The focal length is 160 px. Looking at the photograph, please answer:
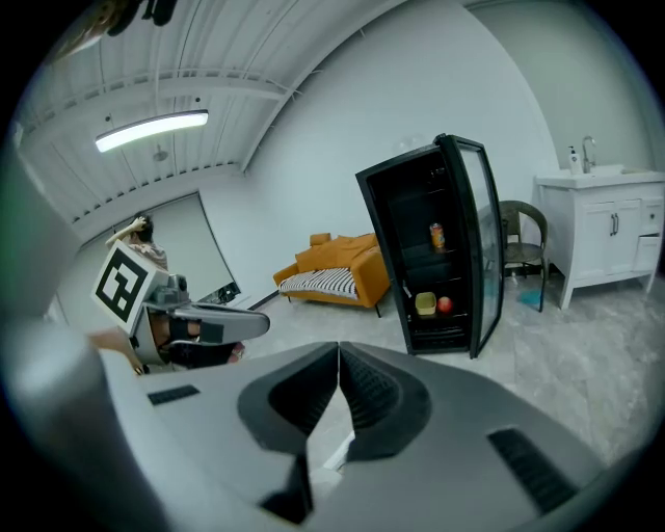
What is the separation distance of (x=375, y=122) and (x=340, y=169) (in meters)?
0.64

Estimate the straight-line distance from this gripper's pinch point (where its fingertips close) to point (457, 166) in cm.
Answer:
65.5

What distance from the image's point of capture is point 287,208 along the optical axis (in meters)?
2.43

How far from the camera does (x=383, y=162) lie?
546 mm

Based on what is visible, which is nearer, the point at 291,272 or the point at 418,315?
the point at 418,315

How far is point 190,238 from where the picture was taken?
2268 mm

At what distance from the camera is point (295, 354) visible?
0.08m

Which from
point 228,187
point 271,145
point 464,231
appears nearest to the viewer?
point 464,231

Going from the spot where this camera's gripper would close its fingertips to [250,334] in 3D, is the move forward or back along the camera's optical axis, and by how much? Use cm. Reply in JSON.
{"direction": "forward", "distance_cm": 4.0}

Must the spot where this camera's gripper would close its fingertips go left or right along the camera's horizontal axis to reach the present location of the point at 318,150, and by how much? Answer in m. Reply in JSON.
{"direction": "left", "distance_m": 0.210}

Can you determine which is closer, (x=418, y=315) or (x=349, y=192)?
(x=418, y=315)

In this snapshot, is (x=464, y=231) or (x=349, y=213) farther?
(x=349, y=213)

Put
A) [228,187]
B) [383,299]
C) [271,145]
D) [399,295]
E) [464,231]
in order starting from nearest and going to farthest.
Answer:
[464,231]
[399,295]
[383,299]
[271,145]
[228,187]

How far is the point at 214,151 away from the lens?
1.95 m

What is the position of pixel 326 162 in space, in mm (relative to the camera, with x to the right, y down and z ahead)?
(-110, -1247, 1705)

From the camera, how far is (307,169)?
1917 mm

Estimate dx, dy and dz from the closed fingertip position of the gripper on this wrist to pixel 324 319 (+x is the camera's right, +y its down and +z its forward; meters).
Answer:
(-0.116, 0.551, 1.579)

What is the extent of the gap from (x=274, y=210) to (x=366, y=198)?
8.076 feet

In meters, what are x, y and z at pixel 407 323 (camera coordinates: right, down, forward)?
(0.390, 0.317, 0.779)

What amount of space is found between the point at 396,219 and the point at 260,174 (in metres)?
2.85

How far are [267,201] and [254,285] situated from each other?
1.68 metres

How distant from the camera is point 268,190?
2.56 metres

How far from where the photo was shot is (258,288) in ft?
9.89

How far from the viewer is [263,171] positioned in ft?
8.12

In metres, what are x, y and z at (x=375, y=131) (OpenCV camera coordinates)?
(0.375, -1.263, 1.192)

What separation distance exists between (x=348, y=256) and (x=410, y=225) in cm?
92.3

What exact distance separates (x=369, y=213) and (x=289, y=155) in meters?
2.12
